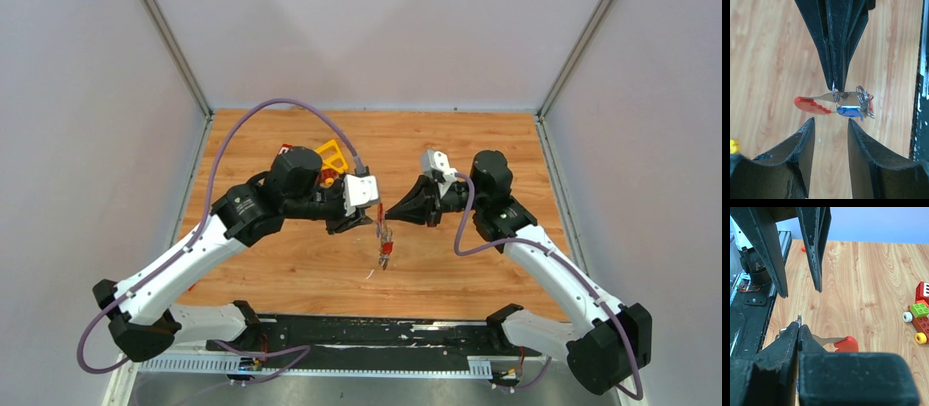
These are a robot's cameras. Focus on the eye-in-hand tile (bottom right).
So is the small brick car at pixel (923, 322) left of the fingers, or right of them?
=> right
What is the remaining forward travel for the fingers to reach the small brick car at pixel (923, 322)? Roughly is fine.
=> approximately 18 cm
